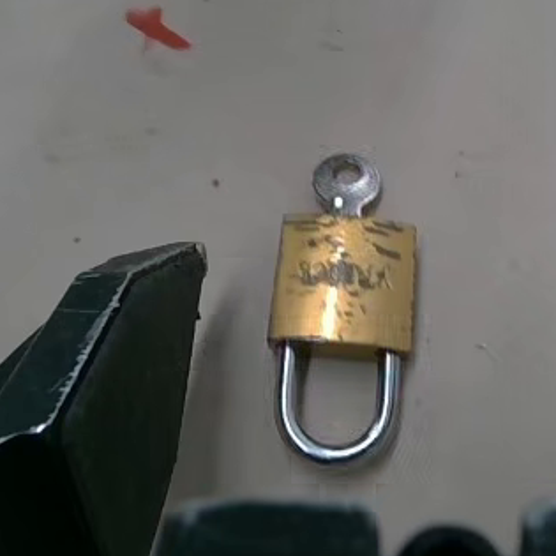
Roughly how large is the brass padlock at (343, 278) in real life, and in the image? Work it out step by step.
Actual size ≈ 5.6 cm
Edge pixels: (332, 464), (352, 155)
Apparent size = √((352 - 332)² + (464 - 155)²) = 310 px
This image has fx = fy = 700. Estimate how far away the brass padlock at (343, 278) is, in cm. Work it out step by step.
Depth = focal length · actual size / apparent size = 700 · 5.6 / 310 = 12.6 cm
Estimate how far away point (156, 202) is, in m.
0.131
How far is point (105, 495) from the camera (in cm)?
6.4
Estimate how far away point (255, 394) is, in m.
0.116
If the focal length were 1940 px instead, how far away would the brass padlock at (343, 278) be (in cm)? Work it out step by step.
Depth = focal length · actual size / apparent size = 1940 · 5.6 / 310 = 35.0 cm
